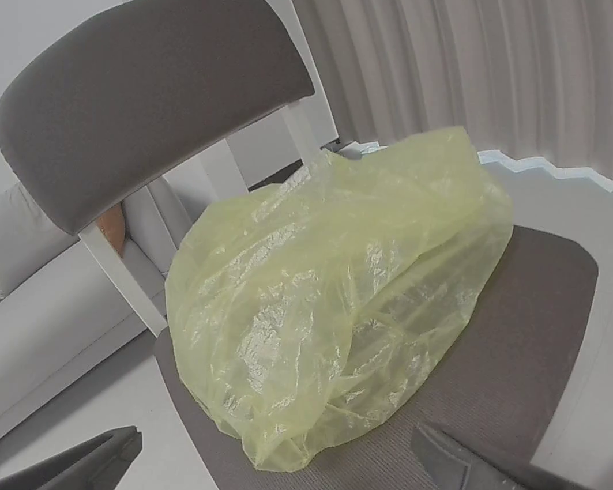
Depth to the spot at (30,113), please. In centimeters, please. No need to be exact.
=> 22 centimeters
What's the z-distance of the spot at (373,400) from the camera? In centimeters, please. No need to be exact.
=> 17 centimeters
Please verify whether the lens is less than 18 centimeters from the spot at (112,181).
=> no
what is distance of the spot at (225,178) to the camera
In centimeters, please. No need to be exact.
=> 100 centimeters
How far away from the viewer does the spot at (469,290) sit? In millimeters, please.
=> 214 millimeters
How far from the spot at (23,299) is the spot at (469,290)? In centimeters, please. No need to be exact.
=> 126 centimeters
